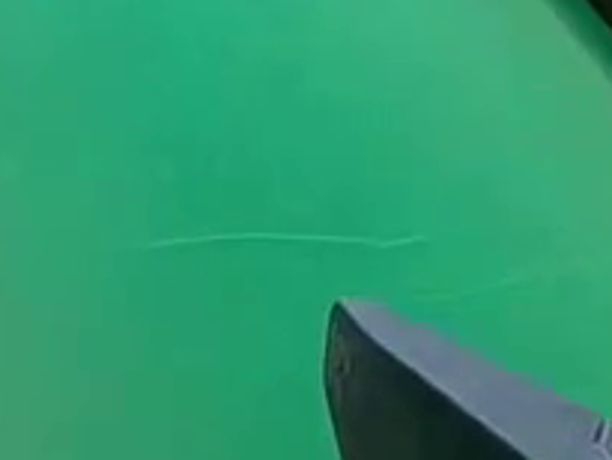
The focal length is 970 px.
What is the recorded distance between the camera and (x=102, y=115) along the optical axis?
1.354ft

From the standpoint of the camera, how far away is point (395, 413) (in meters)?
0.095

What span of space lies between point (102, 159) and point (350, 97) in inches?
4.41

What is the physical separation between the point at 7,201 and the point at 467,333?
0.192 metres

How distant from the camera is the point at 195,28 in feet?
1.431

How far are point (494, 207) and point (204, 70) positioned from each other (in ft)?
0.441

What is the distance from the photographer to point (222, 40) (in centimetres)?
43.6

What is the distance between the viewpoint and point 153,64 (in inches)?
16.76

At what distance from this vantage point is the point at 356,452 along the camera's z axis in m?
0.105

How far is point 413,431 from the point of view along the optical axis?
0.092 m

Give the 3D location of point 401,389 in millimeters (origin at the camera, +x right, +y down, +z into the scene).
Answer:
(8, 15, 94)

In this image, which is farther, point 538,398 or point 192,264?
point 192,264

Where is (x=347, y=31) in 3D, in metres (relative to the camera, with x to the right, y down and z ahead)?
(0.017, -0.089, 0.449)

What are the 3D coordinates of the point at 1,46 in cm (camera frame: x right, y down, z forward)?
(-13.5, -8.2, 41.6)

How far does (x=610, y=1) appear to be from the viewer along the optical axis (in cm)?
46.7

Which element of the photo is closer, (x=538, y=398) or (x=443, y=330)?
(x=538, y=398)

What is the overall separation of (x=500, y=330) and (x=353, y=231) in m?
0.068

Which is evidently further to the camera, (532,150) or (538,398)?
(532,150)

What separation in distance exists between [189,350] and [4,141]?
0.119 meters

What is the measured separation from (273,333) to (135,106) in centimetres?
11.4

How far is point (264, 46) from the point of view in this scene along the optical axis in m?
0.439
